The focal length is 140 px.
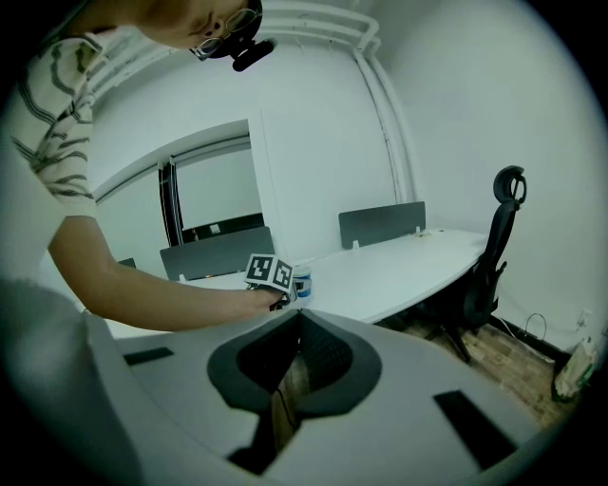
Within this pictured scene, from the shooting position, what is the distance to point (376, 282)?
1.588 ft

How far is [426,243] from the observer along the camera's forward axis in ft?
2.414

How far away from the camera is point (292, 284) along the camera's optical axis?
328mm

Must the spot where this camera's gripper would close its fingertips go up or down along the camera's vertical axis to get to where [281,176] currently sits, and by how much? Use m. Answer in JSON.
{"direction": "up", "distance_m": 0.470}

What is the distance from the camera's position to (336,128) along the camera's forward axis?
906 millimetres

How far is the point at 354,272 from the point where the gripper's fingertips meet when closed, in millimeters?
552

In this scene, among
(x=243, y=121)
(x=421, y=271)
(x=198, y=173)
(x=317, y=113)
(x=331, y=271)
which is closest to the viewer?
(x=421, y=271)

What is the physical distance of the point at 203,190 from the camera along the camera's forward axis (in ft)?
3.215

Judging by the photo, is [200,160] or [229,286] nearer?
[229,286]

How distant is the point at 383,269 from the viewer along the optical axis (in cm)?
57.2

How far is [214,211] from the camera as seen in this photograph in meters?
1.016

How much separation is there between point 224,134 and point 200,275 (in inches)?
40.86

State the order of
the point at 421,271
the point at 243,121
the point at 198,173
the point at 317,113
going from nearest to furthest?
the point at 421,271, the point at 243,121, the point at 317,113, the point at 198,173

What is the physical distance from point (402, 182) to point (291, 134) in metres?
0.914

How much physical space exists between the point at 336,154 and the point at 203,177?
40.84 inches

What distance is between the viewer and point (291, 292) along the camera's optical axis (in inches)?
12.70

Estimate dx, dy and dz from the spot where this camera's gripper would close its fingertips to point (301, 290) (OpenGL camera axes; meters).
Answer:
(0.007, -0.085, -0.267)

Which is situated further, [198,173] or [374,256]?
[198,173]

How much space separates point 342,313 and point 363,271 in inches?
10.87

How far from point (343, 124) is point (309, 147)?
0.362 meters

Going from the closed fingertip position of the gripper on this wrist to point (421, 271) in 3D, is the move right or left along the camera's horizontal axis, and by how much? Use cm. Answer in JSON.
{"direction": "right", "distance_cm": 48.2}

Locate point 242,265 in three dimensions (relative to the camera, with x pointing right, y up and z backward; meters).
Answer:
(-0.362, -0.158, -0.841)

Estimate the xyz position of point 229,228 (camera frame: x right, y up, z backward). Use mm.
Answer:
(-563, 88, -1053)

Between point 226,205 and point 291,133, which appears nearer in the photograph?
point 291,133

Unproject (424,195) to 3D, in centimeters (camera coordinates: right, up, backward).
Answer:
(104.9, 38.2, -98.7)

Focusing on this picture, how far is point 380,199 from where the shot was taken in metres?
1.034

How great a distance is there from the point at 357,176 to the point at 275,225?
69.7cm
